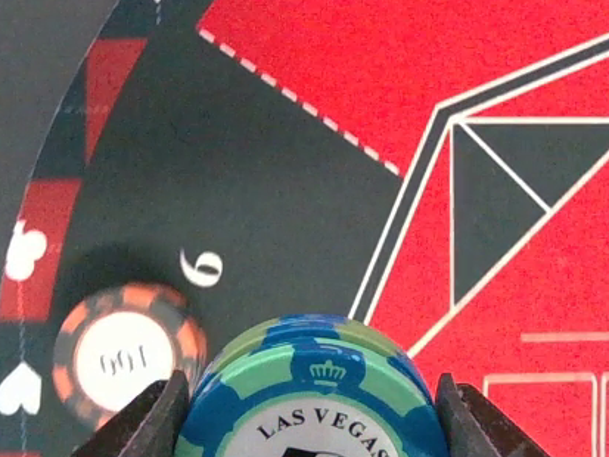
[request] Please tell me the depth of the spot at pixel column 273, row 5 as seen from the camera. (Unit: centimetres) Number only.
[reply] 17.3
[request] Camera distance of the spot at pixel column 142, row 111? (Unit: centimetres) Number only.
[reply] 17.4
[request] how far away is the spot at pixel column 534, row 148 from the camera in this shot
(Unit: centimetres) Number only.
[reply] 17.6
